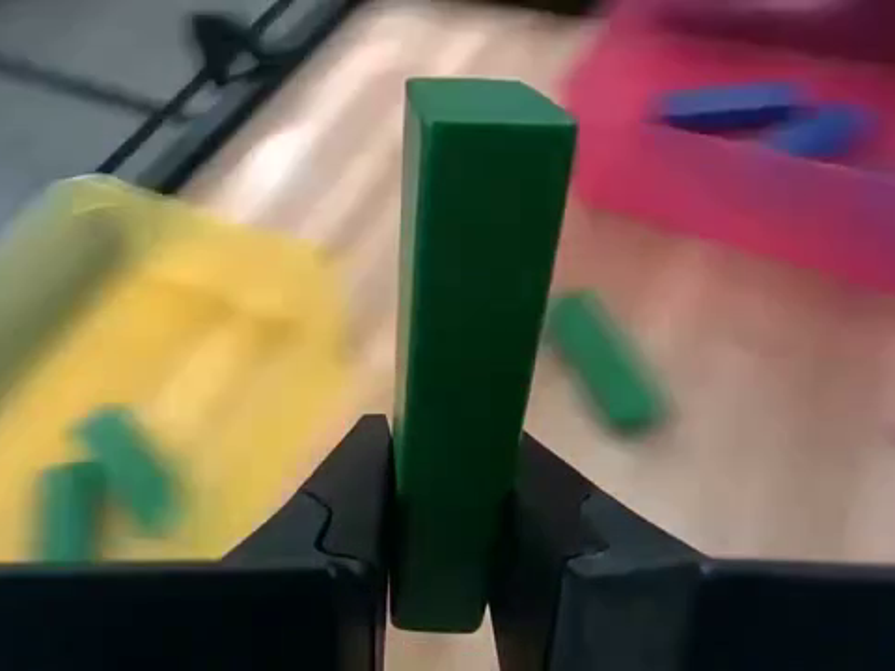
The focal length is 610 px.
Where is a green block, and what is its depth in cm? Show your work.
Location: (597, 351)
Endpoints: (562, 298), (648, 427)
Size in the image = sqrt((648 - 562)^2 + (427 - 298)^2) = 155 px
True size: about 7.3 cm
Depth = focal length * true size / size in the image = 610 * 7.3 / 155 = 28.7 cm
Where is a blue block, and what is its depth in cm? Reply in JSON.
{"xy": [746, 105], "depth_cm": 33.8}
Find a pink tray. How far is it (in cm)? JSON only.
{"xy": [862, 220], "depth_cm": 26.0}
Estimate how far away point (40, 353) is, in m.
0.352
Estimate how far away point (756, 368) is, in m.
0.275
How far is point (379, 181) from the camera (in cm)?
39.0
